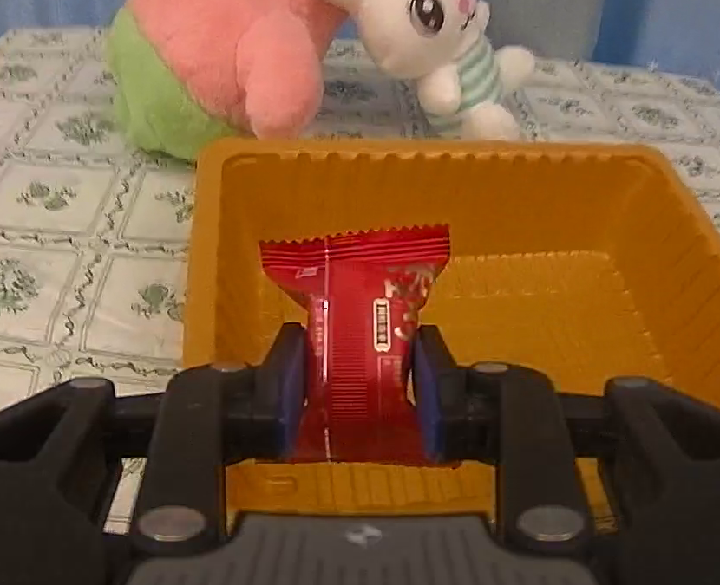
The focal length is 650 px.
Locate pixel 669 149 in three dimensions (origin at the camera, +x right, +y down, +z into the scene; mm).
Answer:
(270, -116, 507)

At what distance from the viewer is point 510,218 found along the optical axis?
1.188ft

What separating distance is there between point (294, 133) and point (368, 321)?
0.732ft

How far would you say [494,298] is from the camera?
1.162ft

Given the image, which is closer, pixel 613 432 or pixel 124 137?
pixel 613 432

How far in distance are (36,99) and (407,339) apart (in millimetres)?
449

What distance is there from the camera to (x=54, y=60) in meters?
0.517

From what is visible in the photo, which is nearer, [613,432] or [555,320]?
[613,432]

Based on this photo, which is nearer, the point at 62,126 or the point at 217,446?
the point at 217,446

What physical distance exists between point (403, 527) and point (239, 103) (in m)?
0.332

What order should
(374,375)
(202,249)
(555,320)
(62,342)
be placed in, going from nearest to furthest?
(374,375)
(202,249)
(62,342)
(555,320)

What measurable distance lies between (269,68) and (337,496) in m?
0.232

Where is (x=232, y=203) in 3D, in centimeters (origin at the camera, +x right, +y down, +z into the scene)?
(-6.4, -4.4, 31.9)

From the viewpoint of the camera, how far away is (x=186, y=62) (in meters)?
0.355

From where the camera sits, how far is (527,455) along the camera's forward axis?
0.080 m

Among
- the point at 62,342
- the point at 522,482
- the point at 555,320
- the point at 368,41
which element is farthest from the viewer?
the point at 368,41

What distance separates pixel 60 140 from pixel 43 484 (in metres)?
0.421

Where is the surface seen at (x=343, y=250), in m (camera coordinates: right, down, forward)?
(-0.004, -0.010, 0.157)

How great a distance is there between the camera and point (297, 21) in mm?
364

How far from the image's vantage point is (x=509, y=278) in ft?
1.200

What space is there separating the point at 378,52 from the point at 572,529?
384 mm

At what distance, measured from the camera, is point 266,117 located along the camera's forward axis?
342 mm

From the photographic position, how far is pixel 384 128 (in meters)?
0.484
